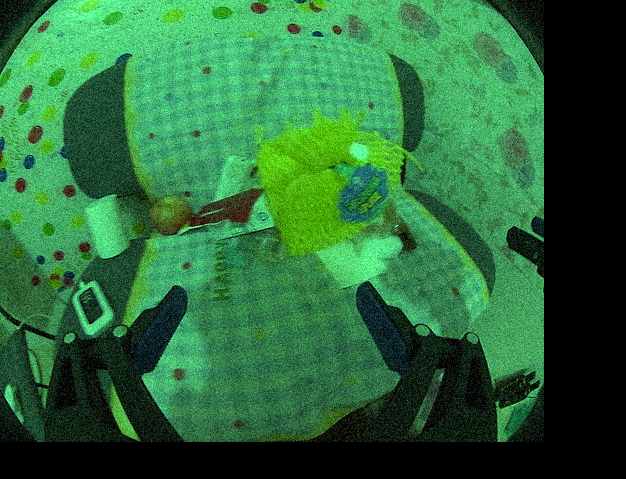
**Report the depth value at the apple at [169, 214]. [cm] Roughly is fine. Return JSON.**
{"result_cm": 34}

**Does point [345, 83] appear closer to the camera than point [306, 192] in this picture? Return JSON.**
{"result": false}

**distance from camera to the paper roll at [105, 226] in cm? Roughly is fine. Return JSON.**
{"result_cm": 29}

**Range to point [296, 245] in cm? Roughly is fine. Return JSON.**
{"result_cm": 24}

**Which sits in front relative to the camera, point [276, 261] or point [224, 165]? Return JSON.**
{"result": "point [276, 261]"}

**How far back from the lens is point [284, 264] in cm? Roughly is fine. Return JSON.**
{"result_cm": 28}

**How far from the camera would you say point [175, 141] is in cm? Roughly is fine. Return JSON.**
{"result_cm": 31}

